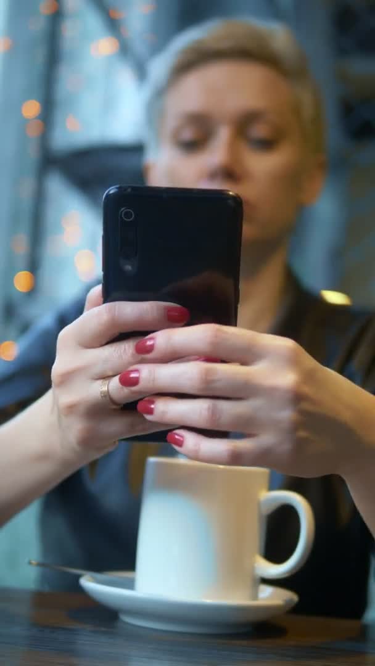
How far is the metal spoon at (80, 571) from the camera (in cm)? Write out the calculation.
Opposite edges: (28, 564), (133, 577)
True span across the line of sight ~ 8.2 cm
Apparent span = sqrt((133 - 28)**2 + (577 - 564)**2) = 106 px
Focal length ~ 750 px
Distance from the camera = focal length * true span / apparent span = 750 * 8.2 / 106 = 58.0 cm
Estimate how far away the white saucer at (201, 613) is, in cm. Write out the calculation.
Opposite edges: (79, 584), (296, 602)
True span across the line of sight ~ 14.4 cm
Apparent span = sqrt((296 - 79)**2 + (602 - 584)**2) = 218 px
Distance from the camera = focal length * true span / apparent span = 750 * 14.4 / 218 = 49.5 cm
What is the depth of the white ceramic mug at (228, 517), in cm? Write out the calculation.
Opposite edges: (138, 529), (314, 529)
True span across the line of sight ~ 12.0 cm
Apparent span = 314 - 138 = 176 px
Distance from the camera = focal length * true span / apparent span = 750 * 12.0 / 176 = 51.1 cm
